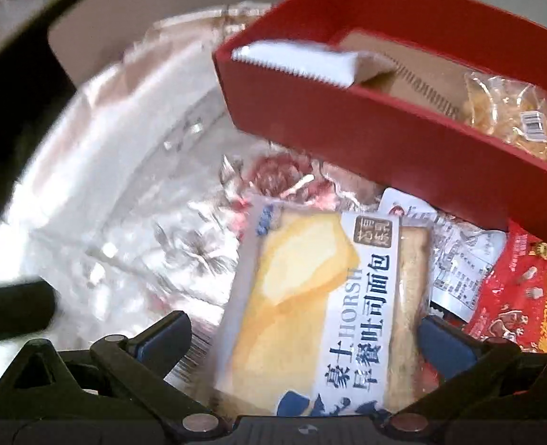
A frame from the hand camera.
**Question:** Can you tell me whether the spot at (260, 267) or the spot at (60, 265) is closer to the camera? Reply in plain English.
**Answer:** It looks like the spot at (260, 267) is nearer.

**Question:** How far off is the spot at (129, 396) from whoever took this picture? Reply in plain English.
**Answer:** Roughly 6.5 centimeters.

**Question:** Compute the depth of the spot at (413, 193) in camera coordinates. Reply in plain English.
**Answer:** Somewhere near 19.7 centimeters.

